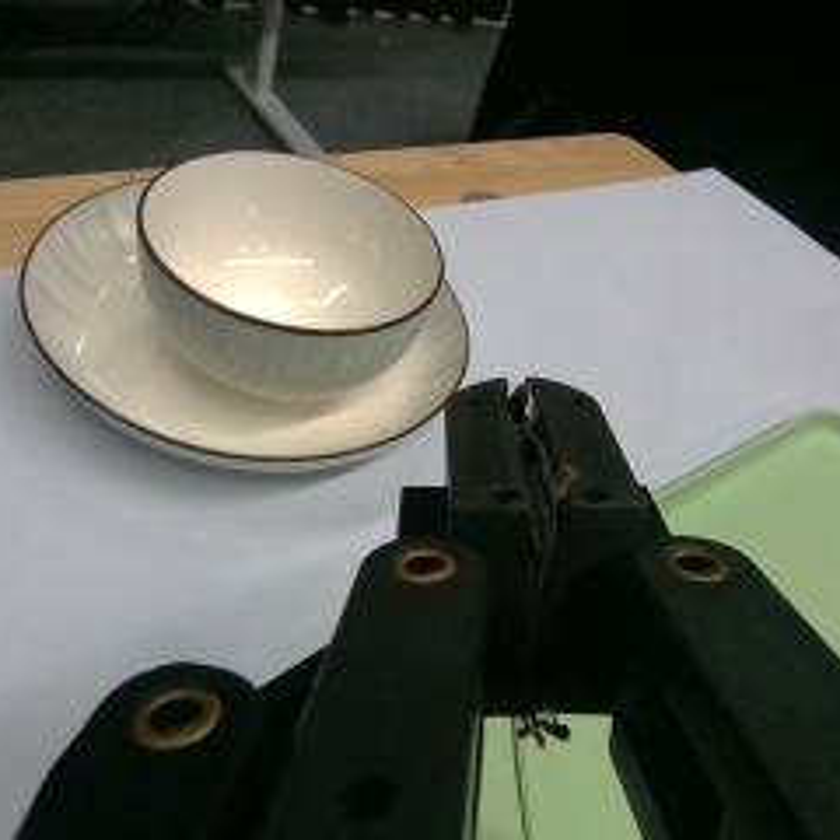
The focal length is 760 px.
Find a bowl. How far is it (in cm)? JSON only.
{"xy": [292, 257], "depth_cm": 32.8}
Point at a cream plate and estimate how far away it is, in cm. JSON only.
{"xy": [218, 428], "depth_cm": 29.3}
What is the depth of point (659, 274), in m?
0.502
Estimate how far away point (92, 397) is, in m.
0.255
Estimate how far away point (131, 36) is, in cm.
182.7
